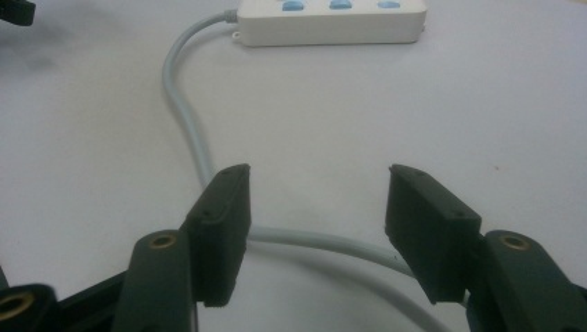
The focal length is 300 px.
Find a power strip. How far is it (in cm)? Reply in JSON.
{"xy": [277, 22], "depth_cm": 26.2}
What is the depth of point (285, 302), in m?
0.136
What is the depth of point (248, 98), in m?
0.232
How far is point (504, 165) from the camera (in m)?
0.180
